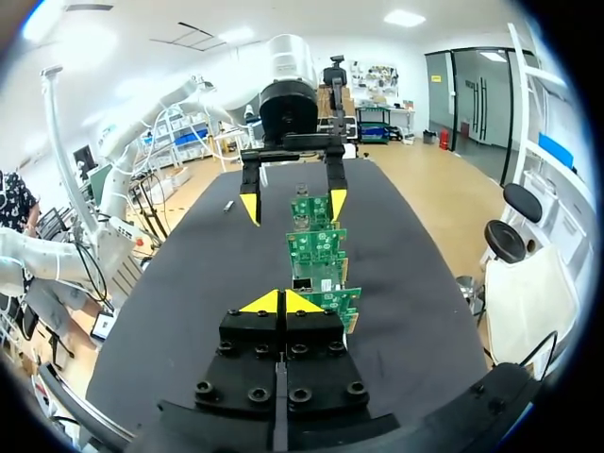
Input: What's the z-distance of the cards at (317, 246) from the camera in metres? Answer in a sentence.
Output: The camera sees the cards at (317, 246) at a depth of 0.22 m.
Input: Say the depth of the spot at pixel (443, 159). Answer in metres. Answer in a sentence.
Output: Along the camera's viewing axis, the spot at pixel (443, 159) is 2.61 m out.
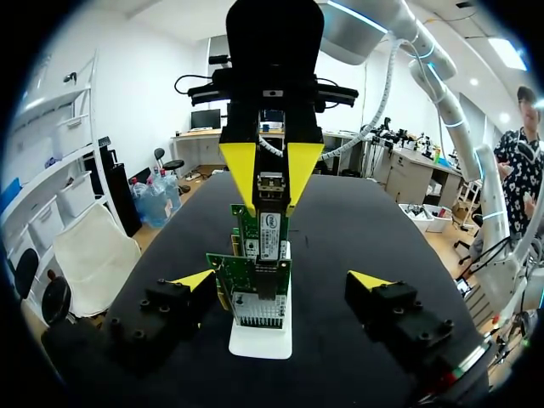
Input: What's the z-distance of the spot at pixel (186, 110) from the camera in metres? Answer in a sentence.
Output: The camera sees the spot at pixel (186, 110) at a depth of 2.47 m.
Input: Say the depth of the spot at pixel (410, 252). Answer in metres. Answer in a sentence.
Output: Along the camera's viewing axis, the spot at pixel (410, 252) is 0.33 m out.
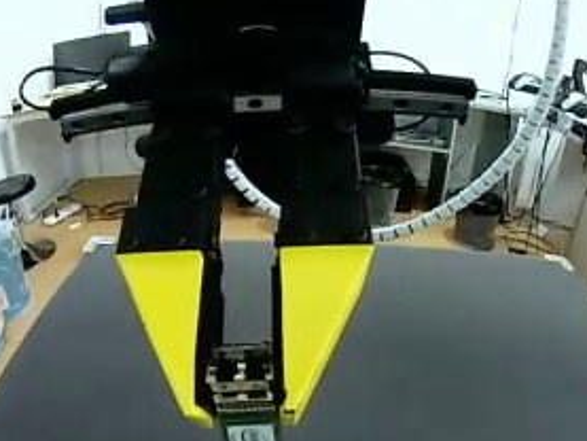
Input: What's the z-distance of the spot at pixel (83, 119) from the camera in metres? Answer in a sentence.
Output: The camera sees the spot at pixel (83, 119) at a depth of 0.15 m.
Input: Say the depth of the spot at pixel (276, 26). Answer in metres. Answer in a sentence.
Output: Along the camera's viewing axis, the spot at pixel (276, 26) is 0.14 m out.
